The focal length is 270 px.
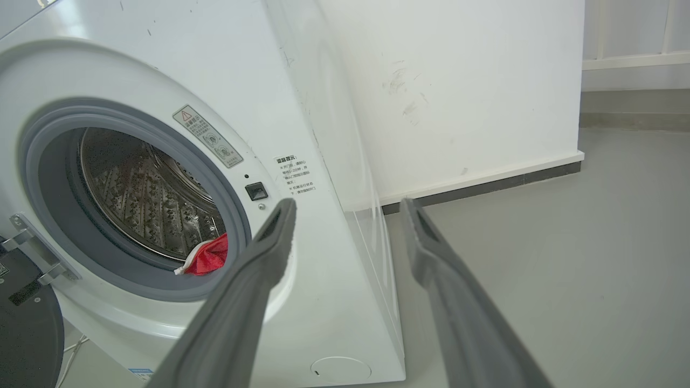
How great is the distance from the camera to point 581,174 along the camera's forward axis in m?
0.850

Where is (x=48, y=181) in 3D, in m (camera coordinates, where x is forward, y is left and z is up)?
(0.371, 0.434, 0.012)

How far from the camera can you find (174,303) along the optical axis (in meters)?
0.463

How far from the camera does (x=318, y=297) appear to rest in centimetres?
39.2

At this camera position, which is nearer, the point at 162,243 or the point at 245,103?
the point at 245,103

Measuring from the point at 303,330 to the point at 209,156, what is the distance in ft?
1.032

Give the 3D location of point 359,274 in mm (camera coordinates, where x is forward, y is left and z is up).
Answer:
(363, -23, -115)

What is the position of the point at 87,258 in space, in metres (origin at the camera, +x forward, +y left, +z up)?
(0.423, 0.424, -0.114)

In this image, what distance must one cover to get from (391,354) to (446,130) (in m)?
0.660

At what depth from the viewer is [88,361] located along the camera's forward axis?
0.847 metres

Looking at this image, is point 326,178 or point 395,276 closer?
point 326,178

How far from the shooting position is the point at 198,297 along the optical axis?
446 mm

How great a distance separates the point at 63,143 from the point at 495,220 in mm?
992

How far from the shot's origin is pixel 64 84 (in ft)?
0.914

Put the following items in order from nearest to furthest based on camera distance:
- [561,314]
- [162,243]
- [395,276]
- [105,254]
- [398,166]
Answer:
[105,254]
[561,314]
[162,243]
[395,276]
[398,166]

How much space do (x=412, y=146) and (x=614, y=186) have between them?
24.14 inches

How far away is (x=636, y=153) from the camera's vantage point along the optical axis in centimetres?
84.2

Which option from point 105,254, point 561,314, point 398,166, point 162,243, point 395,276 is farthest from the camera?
point 398,166

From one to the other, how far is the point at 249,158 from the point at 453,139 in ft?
2.393

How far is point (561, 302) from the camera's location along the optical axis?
1.798 feet

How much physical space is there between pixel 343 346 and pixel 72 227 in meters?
0.490

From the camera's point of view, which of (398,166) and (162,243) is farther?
(398,166)

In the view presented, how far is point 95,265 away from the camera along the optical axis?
16.92 inches
